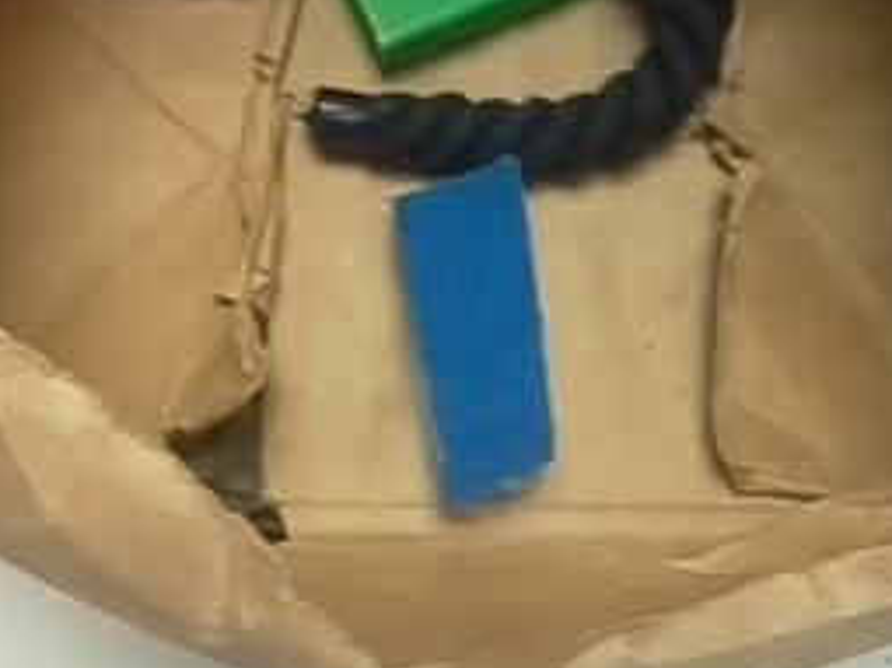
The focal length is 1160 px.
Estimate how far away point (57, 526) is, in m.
0.146
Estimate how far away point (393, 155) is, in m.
0.262
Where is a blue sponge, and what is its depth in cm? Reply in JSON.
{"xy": [463, 232], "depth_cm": 25.0}
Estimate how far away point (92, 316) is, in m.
0.268
